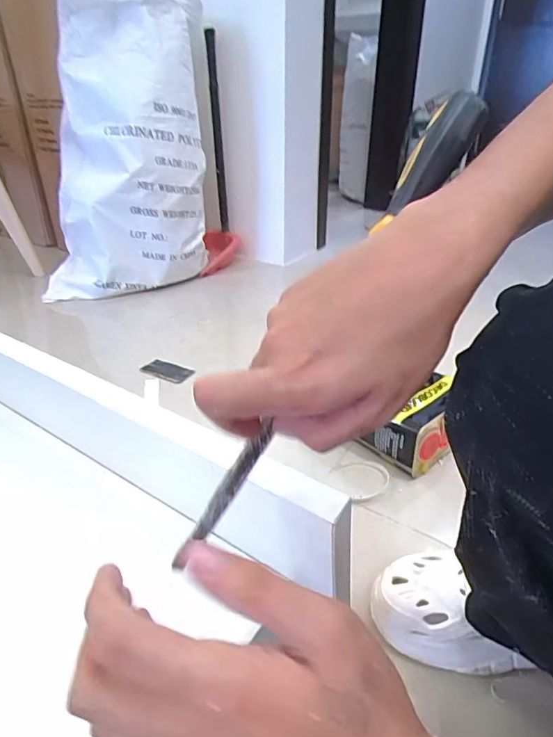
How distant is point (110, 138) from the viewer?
110.1 cm

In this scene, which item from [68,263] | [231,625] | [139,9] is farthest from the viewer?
[68,263]

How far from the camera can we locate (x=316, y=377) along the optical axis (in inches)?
7.63

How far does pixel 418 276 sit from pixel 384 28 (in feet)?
8.032

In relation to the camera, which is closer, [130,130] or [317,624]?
[317,624]

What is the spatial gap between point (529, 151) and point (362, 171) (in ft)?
8.413

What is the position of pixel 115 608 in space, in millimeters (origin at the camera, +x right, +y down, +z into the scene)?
(-59, 87, 171)

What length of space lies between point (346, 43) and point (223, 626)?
2.635 m

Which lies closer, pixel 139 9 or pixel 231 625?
pixel 231 625

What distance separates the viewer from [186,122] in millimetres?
1154

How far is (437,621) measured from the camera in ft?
1.417

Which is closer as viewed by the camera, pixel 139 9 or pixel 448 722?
pixel 448 722

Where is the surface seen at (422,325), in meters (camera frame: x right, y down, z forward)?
(0.062, -0.018, 0.194)

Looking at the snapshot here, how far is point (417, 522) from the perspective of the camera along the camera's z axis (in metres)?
0.584

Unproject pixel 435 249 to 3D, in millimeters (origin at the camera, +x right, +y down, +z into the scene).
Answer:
(68, -51, 194)

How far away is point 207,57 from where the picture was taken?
50.22 inches

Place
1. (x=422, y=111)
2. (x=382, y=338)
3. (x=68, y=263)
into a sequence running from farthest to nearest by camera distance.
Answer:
(x=422, y=111) > (x=68, y=263) > (x=382, y=338)

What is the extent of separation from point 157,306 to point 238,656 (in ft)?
4.008

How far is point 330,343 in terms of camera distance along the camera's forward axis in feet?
0.637

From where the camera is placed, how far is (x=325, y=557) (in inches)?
11.54

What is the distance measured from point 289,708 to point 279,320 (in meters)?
0.147

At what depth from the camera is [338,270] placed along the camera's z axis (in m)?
0.211

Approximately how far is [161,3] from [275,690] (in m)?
1.289
